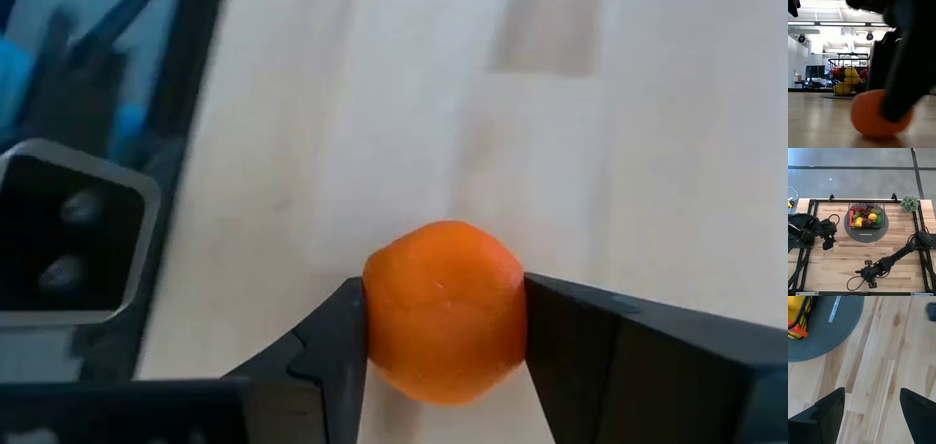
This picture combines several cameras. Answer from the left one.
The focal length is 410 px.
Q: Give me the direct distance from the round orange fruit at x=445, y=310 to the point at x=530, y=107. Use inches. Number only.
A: 2.9
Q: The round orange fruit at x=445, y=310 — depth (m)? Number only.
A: 0.089
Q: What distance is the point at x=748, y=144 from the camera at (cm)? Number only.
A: 11.2
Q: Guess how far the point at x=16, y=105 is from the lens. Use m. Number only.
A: 0.108
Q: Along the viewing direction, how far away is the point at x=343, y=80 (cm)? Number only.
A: 14.1
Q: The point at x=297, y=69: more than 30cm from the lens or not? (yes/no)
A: no
